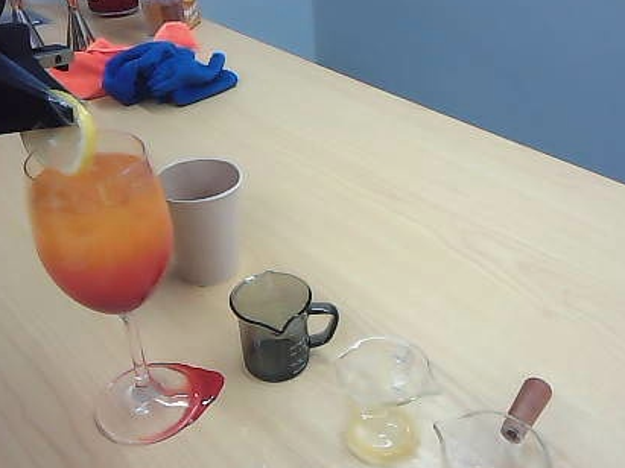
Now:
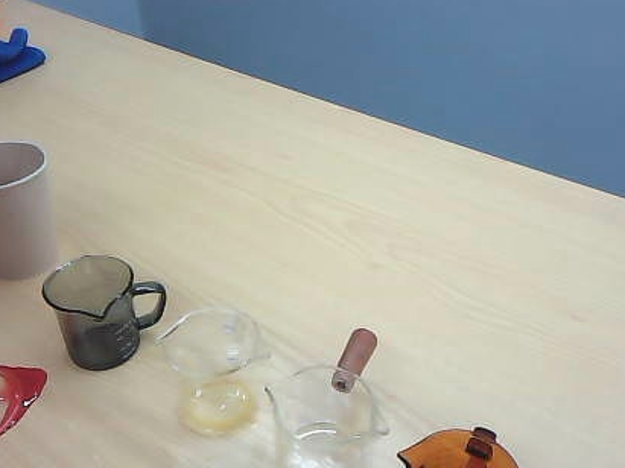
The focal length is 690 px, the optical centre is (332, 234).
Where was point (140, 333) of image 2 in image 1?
[311, 351]
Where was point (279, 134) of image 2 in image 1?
[453, 167]
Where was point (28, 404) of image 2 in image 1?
[205, 405]
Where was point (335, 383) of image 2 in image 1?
[505, 431]
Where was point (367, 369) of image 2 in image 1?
[538, 422]
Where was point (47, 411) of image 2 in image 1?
[222, 414]
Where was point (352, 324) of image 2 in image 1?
[523, 371]
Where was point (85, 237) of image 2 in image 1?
[264, 252]
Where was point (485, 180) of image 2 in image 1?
out of view
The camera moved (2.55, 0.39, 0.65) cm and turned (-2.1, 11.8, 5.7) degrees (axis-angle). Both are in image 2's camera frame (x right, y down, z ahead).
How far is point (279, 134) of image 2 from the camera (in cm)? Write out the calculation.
Same point in image 1: (453, 167)
Lens distortion: small
Corrected for the turn = (453, 167) rotated by (2.1, -11.8, -5.7) degrees = (302, 138)
Parallax in x = 302 - 279 = 23 px
Pixels from centre = 302 - 332 = -30 px
Depth = (focal length × move right - pixels from centre × move ahead) / parallax = (690 × 2.55 - (-30) × 0.65) / 23 = (1759.5 - (-19.5)) / 23 = 1779 / 23 = 77.3 cm
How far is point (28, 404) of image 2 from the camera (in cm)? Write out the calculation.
Same point in image 1: (205, 405)
Lens distortion: small
Corrected for the turn = (205, 405) rotated by (2.1, -11.8, -5.7) degrees = (70, 407)
Parallax in x = 70 - 28 = 42 px
Pixels from centre = 70 - 332 = -262 px
Depth = (focal length × move right - pixels from centre × move ahead) / parallax = (690 × 2.55 - (-262) × 0.65) / 42 = (1759.5 - (-170.3)) / 42 = 1929.8 / 42 = 45.9 cm
